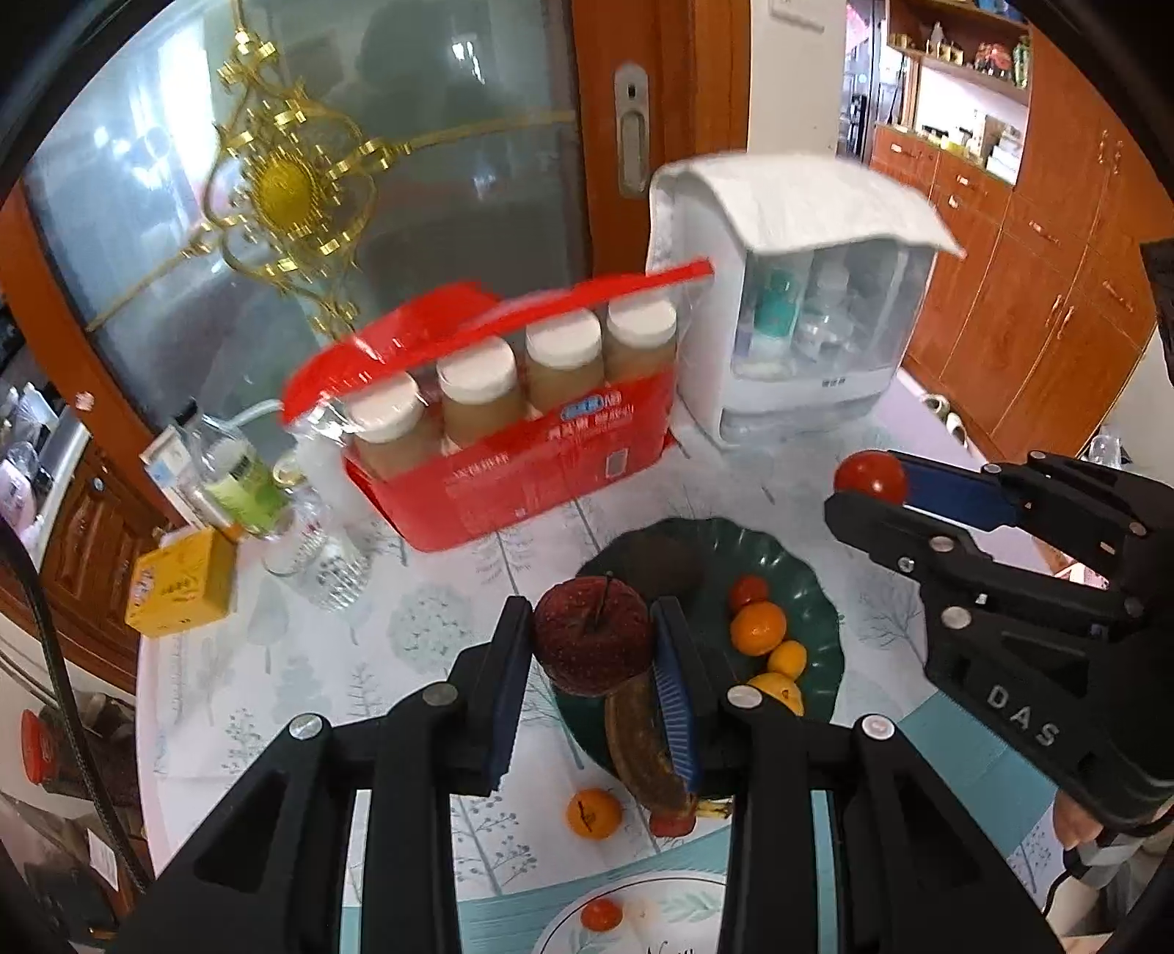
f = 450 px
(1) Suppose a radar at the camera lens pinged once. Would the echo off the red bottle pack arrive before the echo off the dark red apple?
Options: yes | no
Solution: no
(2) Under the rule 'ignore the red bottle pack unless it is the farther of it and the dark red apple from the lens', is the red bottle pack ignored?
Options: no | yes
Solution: no
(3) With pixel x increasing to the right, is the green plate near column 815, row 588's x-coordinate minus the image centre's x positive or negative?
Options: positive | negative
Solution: positive
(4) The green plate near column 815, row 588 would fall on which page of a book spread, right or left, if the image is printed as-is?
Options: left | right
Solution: right
